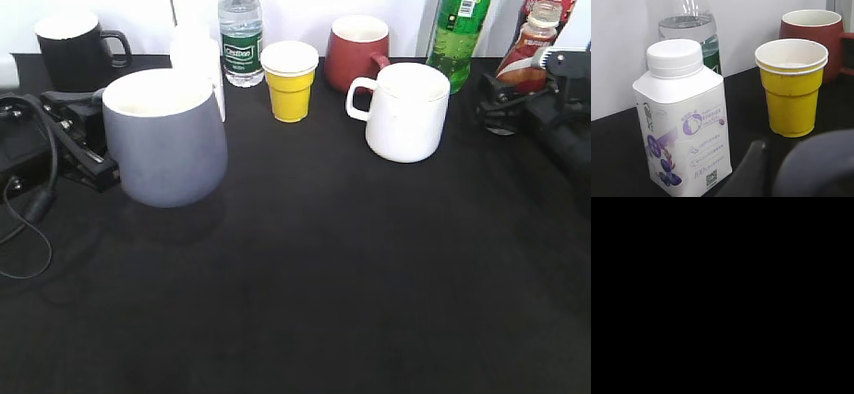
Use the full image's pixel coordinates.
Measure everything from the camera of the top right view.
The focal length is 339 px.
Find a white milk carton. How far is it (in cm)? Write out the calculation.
Position in the image: (683, 122)
Endpoints: (641, 130), (726, 114)
Span in the image = √((726 − 641)² + (130 − 114)²) = 86 px
Real span ≈ 6.6 cm
Depth = focal length × real span ÷ span in the image = 339 × 6.6 ÷ 86 = 26.0 cm
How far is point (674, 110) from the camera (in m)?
0.235
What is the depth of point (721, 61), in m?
0.466
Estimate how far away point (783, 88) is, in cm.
31.2
